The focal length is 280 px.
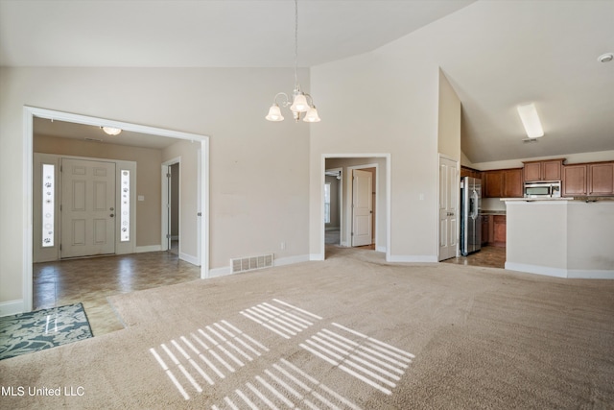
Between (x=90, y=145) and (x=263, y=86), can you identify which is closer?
(x=263, y=86)

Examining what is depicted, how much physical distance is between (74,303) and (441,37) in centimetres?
651

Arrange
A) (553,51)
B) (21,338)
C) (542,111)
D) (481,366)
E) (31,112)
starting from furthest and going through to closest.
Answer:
(542,111)
(553,51)
(31,112)
(21,338)
(481,366)

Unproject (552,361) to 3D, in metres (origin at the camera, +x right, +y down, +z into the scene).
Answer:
(1.76, 1.12, 2.00)

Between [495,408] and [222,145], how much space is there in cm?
435

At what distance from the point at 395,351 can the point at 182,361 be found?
1577 millimetres

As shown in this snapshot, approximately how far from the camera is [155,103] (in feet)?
12.6

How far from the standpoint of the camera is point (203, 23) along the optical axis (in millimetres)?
3129

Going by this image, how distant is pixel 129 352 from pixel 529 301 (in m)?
4.11

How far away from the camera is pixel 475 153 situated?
7.98 m

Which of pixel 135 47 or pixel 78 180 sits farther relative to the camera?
pixel 78 180

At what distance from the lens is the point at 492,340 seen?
2.31m

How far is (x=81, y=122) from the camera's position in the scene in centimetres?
331

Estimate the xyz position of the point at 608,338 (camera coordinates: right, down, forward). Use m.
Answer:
(2.55, 1.13, 2.36)

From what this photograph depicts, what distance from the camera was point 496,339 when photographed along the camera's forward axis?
2324mm

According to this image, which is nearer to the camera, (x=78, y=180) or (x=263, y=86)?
(x=263, y=86)

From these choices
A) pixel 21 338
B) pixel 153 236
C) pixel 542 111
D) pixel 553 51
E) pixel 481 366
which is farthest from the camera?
pixel 153 236

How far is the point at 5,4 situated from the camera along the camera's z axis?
2146 millimetres

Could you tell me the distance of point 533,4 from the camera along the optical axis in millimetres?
3852

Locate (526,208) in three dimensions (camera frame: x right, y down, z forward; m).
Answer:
(3.66, 0.06, 4.68)

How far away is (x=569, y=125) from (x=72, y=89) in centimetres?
875

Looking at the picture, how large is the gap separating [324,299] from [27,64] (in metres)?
4.06

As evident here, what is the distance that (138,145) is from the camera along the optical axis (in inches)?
262
